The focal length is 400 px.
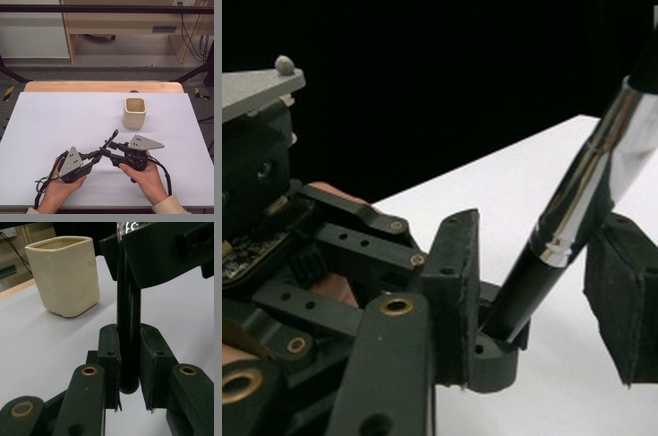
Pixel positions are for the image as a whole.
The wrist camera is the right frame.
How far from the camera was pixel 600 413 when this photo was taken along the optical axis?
0.189m

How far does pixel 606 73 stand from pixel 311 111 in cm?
100.6

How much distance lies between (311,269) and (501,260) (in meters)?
0.192

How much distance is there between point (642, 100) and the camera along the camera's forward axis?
0.054 meters

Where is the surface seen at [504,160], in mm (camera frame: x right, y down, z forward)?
(86, -76, 516)

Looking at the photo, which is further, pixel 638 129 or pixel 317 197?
pixel 317 197

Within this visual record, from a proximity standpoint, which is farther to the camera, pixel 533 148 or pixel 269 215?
pixel 533 148

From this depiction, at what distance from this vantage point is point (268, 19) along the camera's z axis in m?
0.843

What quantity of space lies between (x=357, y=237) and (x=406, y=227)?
0.019 m

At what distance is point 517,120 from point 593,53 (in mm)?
374

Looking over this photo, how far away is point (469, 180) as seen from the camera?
0.493m

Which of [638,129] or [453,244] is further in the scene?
[453,244]

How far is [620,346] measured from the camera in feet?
0.252

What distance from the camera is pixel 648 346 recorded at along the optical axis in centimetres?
7.0

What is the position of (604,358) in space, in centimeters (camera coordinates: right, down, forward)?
(9.4, 8.1, 21.5)

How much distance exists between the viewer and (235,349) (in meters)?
0.143

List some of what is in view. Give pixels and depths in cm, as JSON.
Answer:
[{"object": "makeup brush", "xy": [590, 195], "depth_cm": 7.1}]

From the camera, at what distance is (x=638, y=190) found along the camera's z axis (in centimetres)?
36.0
